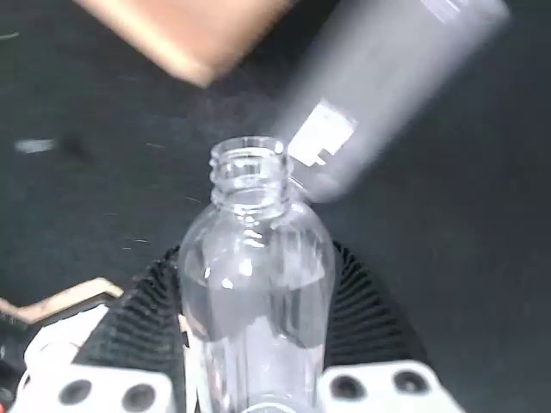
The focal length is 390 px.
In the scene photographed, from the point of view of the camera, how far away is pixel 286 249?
11.2 centimetres

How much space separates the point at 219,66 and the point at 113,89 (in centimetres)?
7.1

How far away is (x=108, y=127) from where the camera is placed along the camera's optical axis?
0.603 ft

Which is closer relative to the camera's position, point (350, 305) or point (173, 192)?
point (350, 305)

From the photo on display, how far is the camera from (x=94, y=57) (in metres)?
0.17

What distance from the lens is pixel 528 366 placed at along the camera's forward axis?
24.1 centimetres

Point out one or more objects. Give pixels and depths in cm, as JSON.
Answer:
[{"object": "open bottle", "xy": [254, 258], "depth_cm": 11.1}]

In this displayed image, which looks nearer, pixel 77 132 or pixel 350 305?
pixel 350 305

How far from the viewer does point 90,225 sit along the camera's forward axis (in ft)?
0.68

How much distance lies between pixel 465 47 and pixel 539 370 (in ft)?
0.67

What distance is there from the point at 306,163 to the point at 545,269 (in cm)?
14.4

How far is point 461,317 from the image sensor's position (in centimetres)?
22.6

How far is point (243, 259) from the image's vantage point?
0.363 ft

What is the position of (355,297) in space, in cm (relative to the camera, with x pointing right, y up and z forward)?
(2.3, -2.5, 10.3)

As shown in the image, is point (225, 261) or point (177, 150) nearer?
point (225, 261)

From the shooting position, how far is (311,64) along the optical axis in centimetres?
16.9

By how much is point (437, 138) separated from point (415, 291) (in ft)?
0.29

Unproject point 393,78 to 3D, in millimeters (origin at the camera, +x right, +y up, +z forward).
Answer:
(53, 54, 170)
